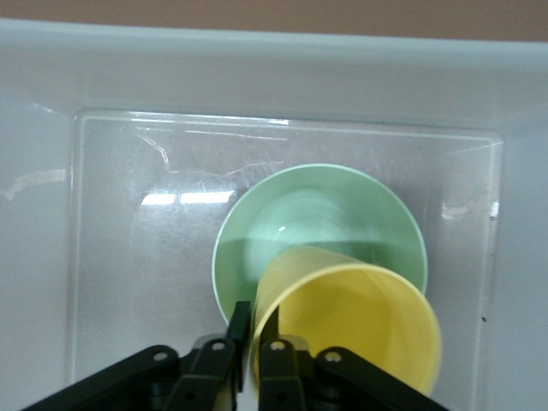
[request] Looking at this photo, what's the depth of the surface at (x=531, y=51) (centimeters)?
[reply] 12.2
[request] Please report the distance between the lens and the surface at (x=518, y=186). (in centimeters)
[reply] 22.3
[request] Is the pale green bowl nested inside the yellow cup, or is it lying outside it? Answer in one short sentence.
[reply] The bowl is lying outside the cup.
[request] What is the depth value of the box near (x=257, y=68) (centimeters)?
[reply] 15.2
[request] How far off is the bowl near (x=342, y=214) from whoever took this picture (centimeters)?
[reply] 22.9
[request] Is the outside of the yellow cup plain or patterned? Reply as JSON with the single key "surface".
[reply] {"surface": "plain"}
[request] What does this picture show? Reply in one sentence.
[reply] A black gripper holds a yellow cup by its rim over a pale green bowl inside a translucent whitish plastic bin.
